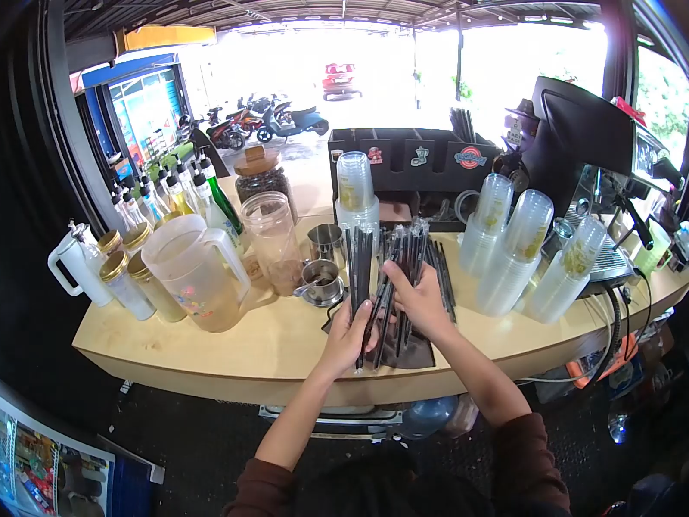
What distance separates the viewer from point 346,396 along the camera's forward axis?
496mm

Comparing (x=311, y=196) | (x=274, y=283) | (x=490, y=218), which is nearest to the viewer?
(x=490, y=218)

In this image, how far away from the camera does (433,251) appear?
0.592m

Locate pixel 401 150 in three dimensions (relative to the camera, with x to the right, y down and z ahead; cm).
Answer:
(13.4, -25.1, 57.1)

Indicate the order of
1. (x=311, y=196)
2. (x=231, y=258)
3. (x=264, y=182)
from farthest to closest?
(x=311, y=196) → (x=264, y=182) → (x=231, y=258)

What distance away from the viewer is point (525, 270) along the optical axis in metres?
0.395

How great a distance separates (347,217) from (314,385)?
0.345 metres

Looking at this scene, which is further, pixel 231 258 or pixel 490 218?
pixel 490 218

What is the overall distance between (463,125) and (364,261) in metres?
0.472

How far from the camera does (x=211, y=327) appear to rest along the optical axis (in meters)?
0.504

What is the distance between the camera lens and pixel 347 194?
51.8 centimetres

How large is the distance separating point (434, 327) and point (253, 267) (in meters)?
0.473

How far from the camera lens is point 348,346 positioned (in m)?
0.326

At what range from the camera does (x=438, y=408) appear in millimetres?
879

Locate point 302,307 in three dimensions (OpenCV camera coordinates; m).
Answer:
(-0.086, 0.102, 0.534)

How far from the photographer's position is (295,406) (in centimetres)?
32.9

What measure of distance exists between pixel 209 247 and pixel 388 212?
0.456m

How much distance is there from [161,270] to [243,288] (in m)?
0.163

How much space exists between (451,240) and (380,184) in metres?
0.230

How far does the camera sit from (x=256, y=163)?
598 mm

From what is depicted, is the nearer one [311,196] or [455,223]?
[455,223]

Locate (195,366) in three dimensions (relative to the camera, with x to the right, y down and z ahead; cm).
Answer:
(-29.6, 21.3, 43.4)

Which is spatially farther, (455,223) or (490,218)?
(455,223)
